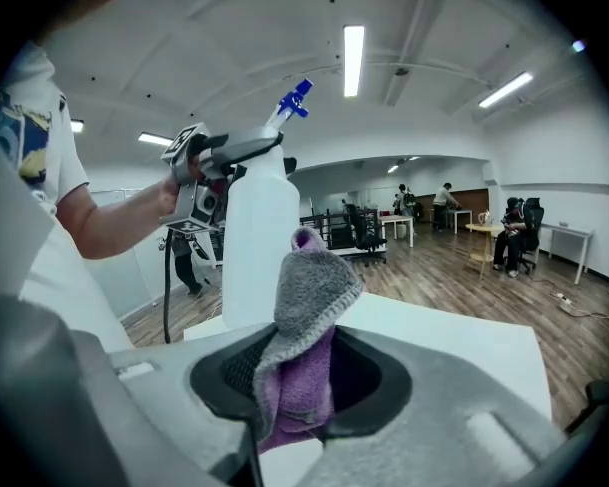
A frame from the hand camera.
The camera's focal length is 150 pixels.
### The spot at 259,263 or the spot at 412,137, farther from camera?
spot at 412,137

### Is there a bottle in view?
Yep.

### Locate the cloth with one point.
308,322

